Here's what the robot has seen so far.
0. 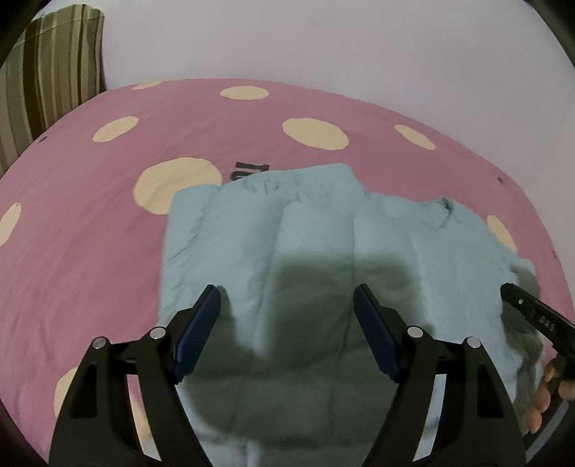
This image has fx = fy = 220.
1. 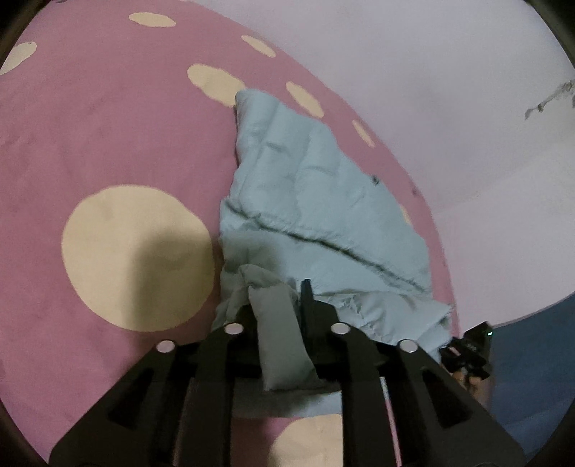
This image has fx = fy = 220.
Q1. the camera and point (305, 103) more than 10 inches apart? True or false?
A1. true

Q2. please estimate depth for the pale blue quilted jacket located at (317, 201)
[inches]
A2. Roughly 8.2 inches.

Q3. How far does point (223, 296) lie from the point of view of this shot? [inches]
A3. Depth: 5.2 inches.

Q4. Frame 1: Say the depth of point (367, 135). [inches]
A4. Somewhere near 25.7 inches.

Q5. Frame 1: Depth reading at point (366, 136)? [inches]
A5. Estimated at 24.6 inches.

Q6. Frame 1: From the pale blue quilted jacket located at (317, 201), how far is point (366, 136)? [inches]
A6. roughly 21.6 inches

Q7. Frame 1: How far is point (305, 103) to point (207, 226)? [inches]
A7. About 14.9 inches apart.

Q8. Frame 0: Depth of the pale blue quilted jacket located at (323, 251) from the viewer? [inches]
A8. About 6.2 inches.

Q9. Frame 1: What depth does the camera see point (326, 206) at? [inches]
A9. Around 8.4 inches.

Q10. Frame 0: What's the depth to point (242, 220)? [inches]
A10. 6.4 inches or so.

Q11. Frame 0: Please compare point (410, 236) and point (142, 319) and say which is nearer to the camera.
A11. Point (142, 319) is closer.

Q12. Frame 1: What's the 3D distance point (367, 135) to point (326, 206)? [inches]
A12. About 22.8 inches, straight-line.

